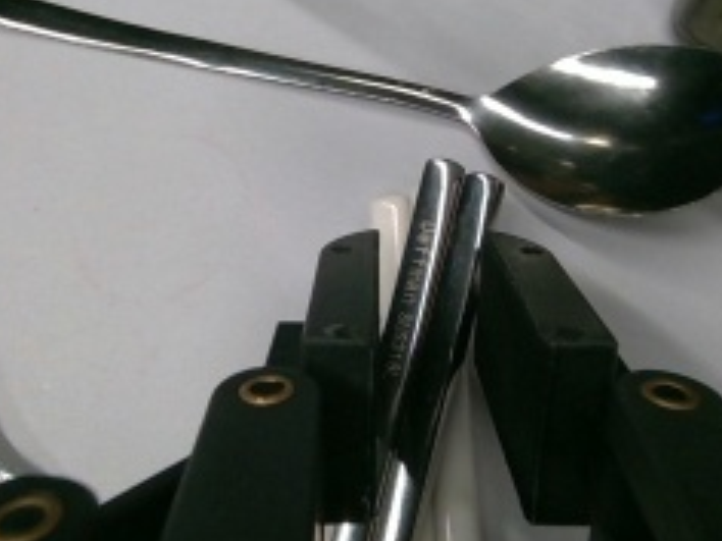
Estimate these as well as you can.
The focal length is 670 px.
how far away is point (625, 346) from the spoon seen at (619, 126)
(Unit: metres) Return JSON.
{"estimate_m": 0.038}
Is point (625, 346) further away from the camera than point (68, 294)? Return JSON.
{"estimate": false}
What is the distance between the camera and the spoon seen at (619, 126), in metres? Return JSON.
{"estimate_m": 0.114}
